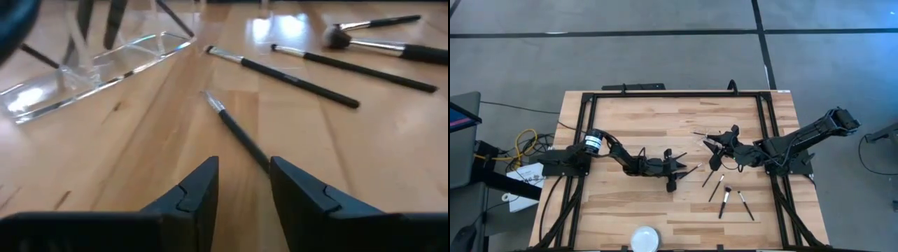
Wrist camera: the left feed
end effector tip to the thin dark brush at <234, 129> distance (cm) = 3.7
